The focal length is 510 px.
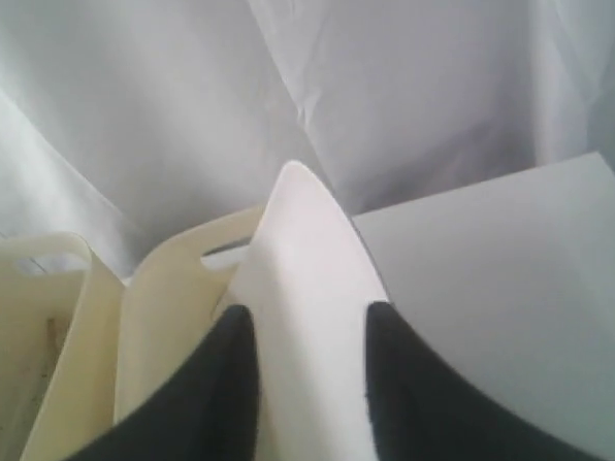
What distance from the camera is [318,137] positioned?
55.6 cm

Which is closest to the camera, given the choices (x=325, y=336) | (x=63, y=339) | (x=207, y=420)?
(x=207, y=420)

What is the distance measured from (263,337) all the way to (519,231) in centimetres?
27.4

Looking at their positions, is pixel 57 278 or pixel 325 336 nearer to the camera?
pixel 325 336

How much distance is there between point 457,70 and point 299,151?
18.4 centimetres

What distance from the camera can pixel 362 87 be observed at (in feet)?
1.69

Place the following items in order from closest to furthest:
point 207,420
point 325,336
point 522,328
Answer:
1. point 207,420
2. point 325,336
3. point 522,328

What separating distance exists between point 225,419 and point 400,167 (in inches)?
21.11

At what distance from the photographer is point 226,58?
472 mm

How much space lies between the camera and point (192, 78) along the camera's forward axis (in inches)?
19.05

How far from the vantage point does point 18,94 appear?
18.88 inches

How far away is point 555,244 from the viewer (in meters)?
0.48

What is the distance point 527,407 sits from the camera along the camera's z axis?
1.335 feet

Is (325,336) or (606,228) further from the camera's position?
(606,228)

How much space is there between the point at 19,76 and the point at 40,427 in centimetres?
31.0

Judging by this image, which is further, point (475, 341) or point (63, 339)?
point (63, 339)

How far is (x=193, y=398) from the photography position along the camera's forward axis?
0.257 feet

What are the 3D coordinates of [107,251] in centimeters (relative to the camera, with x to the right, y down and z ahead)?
(-26.1, 2.7, 66.4)

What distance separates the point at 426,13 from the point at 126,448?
0.48 metres

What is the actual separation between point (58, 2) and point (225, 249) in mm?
246

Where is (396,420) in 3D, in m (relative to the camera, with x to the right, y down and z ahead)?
(0.014, 0.029, 0.081)

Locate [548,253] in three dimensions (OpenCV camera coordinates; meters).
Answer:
(0.221, 0.021, 0.477)

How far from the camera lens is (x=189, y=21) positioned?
440mm
